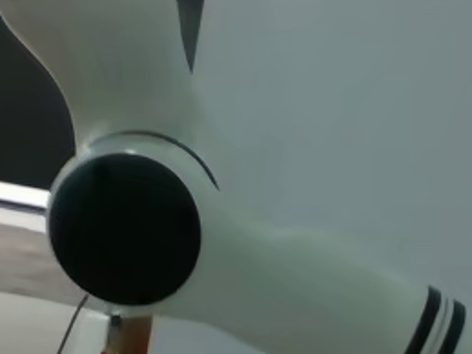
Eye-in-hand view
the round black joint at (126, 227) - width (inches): 2.1
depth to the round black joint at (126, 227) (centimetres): 38.3
